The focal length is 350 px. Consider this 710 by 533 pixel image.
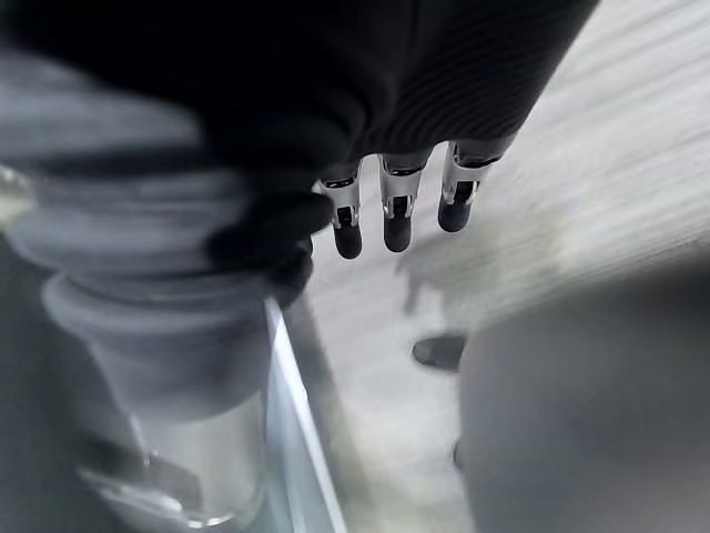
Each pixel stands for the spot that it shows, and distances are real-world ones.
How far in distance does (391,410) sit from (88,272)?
1.923ft

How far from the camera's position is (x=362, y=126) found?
0.072 m

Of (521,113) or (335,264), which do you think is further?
(335,264)

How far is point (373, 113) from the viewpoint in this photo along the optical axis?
70 mm

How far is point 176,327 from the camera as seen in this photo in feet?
0.270

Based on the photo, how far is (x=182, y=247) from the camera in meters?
0.068

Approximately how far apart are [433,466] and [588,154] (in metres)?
0.556

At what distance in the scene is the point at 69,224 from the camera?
0.068 m

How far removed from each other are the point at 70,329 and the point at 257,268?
0.049 metres

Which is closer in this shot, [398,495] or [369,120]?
[369,120]

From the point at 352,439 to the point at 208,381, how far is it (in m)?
0.571

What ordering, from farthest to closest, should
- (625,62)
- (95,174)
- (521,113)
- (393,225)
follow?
(625,62), (393,225), (521,113), (95,174)

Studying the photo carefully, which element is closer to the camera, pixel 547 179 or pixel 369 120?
pixel 369 120

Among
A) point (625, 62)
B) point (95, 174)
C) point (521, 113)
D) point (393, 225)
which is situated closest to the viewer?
point (95, 174)

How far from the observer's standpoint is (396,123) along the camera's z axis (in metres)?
0.079

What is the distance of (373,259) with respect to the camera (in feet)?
1.921

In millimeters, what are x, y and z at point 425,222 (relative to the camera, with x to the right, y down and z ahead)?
(142, -99, 571)

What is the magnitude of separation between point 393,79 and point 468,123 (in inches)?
1.10

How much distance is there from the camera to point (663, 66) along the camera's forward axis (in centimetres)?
53.0

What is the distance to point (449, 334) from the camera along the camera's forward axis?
0.571 metres

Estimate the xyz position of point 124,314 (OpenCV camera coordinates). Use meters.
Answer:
(-0.048, 0.007, 0.079)

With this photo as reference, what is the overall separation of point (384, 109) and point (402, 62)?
0.036 ft

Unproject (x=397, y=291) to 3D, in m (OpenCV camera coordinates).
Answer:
(0.099, 0.013, 0.583)
